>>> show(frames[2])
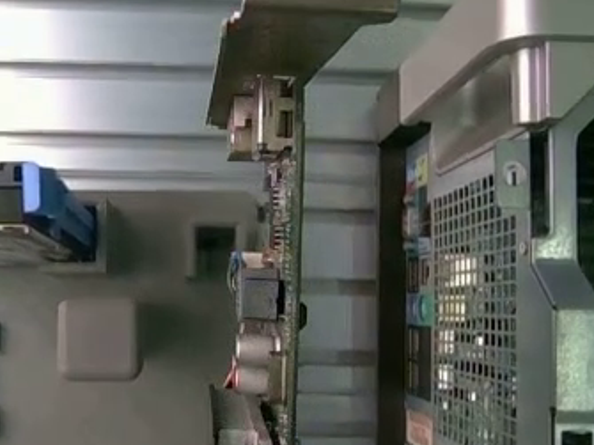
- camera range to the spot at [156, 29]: 15.7 inches
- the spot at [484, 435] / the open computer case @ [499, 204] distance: 3.7 inches
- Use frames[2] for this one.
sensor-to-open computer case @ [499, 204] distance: 9.9 inches
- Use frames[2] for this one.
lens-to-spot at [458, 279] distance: 12.4 inches
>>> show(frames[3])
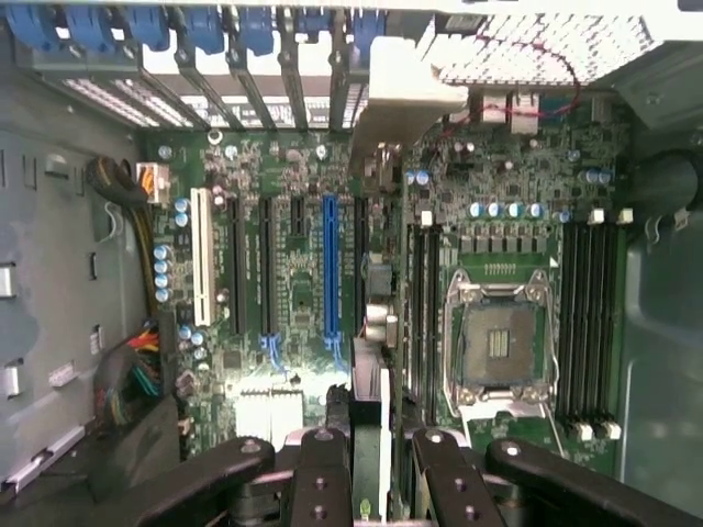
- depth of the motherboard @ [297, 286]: 11.4 inches
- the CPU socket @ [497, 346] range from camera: 11.8 inches
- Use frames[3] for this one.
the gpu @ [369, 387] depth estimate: 5.2 inches
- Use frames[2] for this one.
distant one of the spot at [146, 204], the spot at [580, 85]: the spot at [146, 204]
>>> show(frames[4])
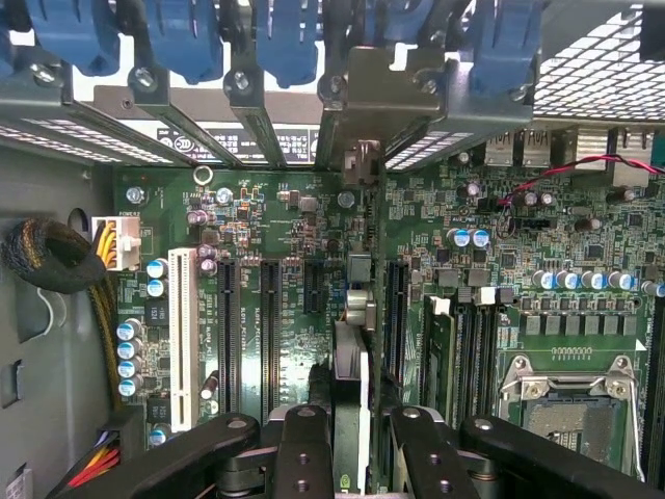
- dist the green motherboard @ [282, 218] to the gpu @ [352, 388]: 3.9 inches
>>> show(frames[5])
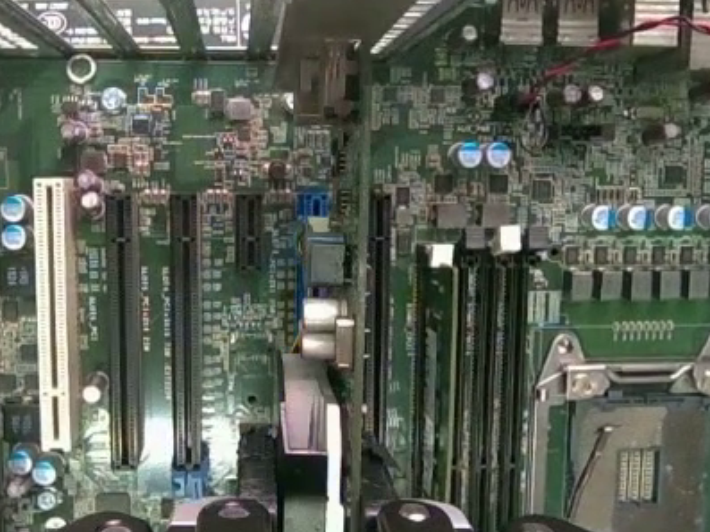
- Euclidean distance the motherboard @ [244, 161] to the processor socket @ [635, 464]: 6.8 inches
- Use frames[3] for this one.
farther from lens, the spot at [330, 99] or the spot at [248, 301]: the spot at [248, 301]
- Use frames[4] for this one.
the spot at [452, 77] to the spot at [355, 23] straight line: 0.9 inches
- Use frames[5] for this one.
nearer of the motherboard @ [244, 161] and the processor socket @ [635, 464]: the motherboard
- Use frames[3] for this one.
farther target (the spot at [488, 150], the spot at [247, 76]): the spot at [488, 150]
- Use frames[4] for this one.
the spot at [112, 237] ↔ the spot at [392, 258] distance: 5.0 inches
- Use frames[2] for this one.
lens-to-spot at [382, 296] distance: 15.0 inches
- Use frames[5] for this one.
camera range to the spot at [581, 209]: 9.7 inches
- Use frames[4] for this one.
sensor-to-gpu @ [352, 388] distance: 5.0 inches
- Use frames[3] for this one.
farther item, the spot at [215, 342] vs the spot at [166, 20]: the spot at [215, 342]
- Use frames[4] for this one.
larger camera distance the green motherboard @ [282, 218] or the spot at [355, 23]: the green motherboard @ [282, 218]
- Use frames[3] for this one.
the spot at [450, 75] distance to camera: 9.3 inches
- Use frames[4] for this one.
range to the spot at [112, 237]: 6.8 inches
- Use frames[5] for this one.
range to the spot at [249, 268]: 8.8 inches
